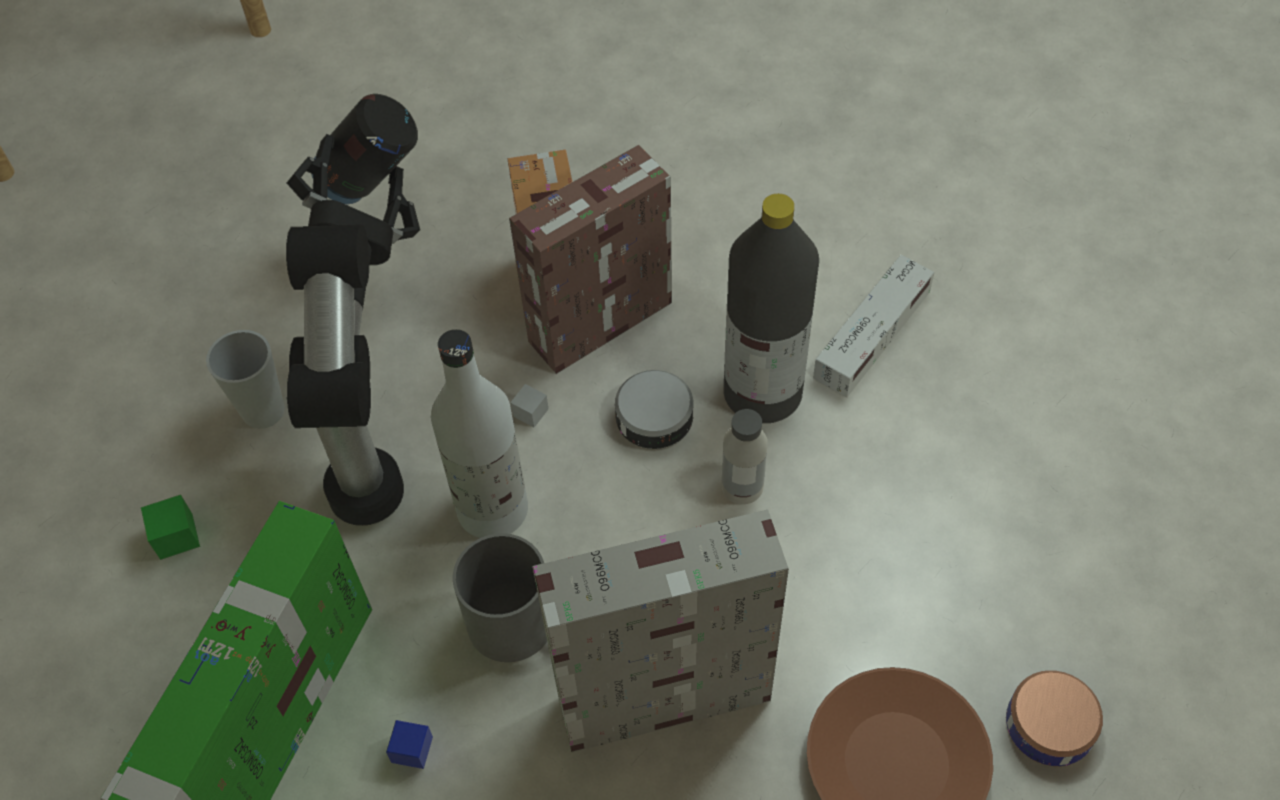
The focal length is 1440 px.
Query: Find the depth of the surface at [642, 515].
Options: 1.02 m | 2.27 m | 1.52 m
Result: 1.52 m
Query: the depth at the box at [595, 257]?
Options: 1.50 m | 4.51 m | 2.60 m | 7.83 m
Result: 1.50 m
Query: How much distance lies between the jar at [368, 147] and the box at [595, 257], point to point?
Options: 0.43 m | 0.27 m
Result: 0.27 m
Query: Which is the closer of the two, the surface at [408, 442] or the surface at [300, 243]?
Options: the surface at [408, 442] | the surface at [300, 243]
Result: the surface at [300, 243]
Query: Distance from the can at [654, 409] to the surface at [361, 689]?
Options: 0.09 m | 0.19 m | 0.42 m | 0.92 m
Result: 0.42 m
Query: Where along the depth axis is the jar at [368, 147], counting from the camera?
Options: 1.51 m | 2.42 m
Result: 1.51 m
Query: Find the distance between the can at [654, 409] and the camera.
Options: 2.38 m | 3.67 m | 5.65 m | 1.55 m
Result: 1.55 m
